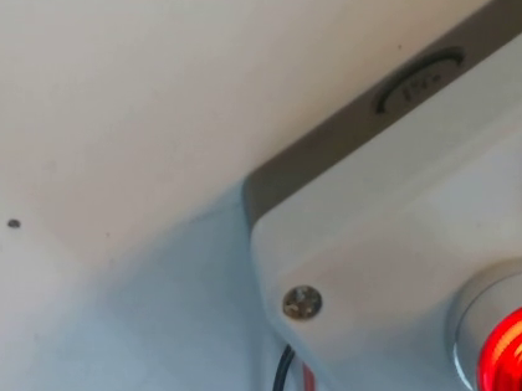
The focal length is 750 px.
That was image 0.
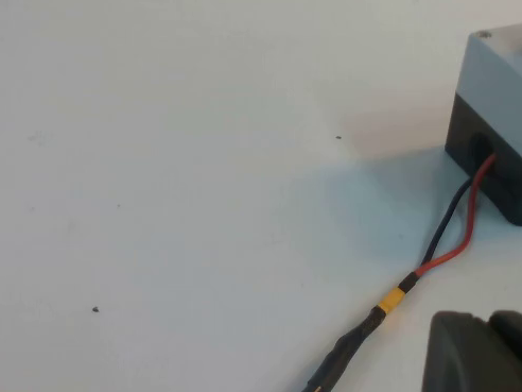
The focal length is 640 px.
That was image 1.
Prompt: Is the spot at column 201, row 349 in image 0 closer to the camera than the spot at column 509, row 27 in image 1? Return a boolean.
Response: true

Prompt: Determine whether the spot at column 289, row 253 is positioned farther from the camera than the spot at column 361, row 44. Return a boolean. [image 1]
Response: false

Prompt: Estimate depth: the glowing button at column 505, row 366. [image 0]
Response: approx. 4.7 in

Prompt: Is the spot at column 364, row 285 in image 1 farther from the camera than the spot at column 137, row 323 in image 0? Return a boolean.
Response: true

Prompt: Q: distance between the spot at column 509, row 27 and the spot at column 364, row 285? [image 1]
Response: approx. 5.6 in

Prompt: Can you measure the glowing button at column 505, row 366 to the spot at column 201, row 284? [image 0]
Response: approx. 3.6 in

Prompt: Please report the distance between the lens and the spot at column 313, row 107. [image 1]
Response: approx. 15.6 in

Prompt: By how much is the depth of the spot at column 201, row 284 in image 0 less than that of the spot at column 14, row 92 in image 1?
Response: 9.0 in

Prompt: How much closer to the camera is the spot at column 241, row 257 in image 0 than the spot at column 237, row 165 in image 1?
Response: 6.5 in

